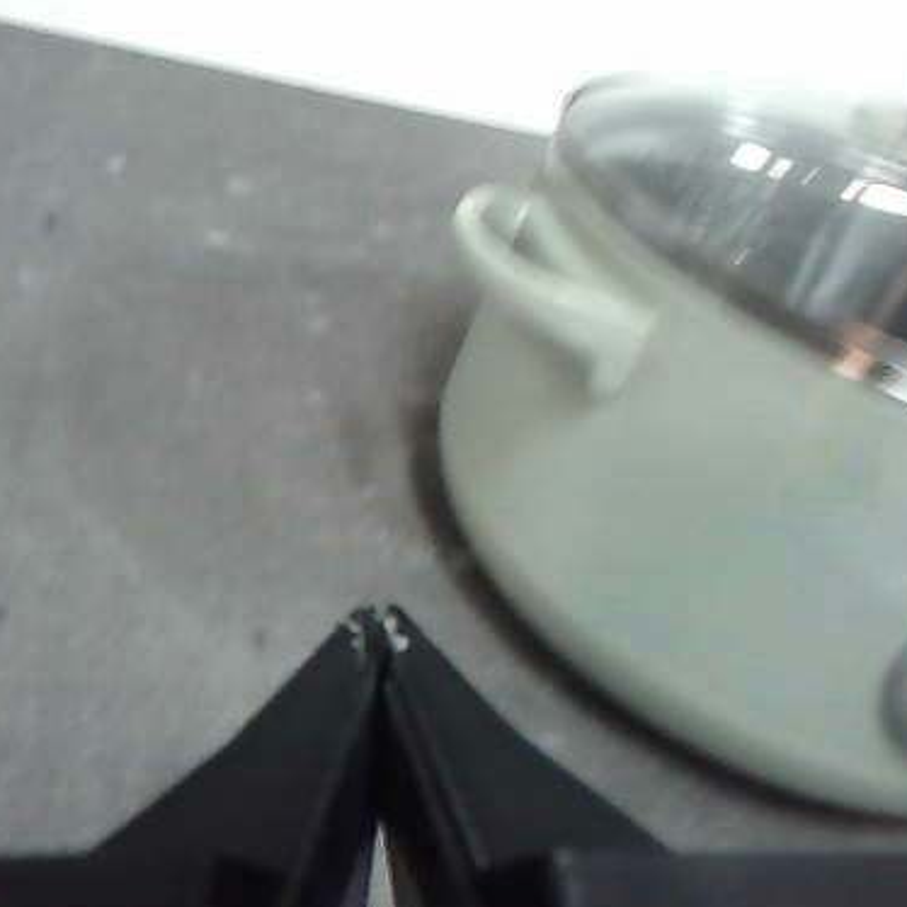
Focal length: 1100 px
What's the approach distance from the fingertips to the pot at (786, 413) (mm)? That'd be 132 millimetres.
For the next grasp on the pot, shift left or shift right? Right!
